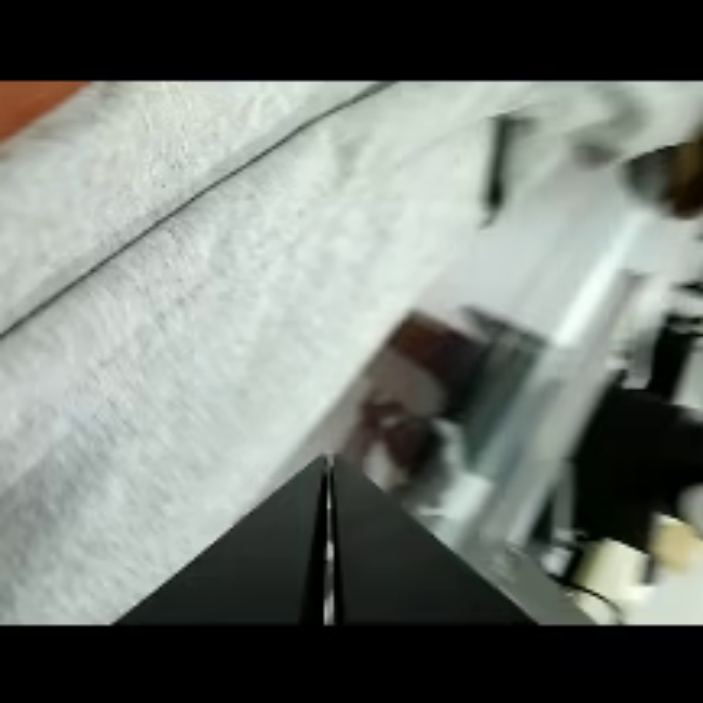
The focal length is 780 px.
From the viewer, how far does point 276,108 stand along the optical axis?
9.65 inches

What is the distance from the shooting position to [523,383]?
548 millimetres

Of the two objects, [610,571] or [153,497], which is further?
[610,571]

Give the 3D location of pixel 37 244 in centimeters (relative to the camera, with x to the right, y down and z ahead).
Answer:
(-7.7, -2.6, 19.0)

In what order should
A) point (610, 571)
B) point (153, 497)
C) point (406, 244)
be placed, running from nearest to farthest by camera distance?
1. point (153, 497)
2. point (406, 244)
3. point (610, 571)

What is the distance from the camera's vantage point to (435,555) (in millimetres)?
118

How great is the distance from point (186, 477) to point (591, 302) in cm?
46.7

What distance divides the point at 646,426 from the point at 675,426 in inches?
0.85

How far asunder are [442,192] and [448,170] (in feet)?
0.04

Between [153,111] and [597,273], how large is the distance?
1.646 feet

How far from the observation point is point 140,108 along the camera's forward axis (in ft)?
0.66

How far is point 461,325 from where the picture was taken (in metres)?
0.45

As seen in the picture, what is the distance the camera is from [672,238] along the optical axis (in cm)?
83.5

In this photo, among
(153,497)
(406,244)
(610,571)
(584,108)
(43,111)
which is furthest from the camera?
(610,571)

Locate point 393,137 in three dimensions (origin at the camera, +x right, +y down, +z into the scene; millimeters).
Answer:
(17, -85, 312)

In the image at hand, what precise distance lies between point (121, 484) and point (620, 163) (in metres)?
0.53

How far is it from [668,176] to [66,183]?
67.4cm

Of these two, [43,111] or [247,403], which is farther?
[247,403]

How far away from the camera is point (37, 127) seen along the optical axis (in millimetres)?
180

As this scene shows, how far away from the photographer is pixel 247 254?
0.847 ft

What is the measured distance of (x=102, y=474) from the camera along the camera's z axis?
231 mm

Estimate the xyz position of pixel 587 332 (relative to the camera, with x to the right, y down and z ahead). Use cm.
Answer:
(19.9, -1.6, 66.3)
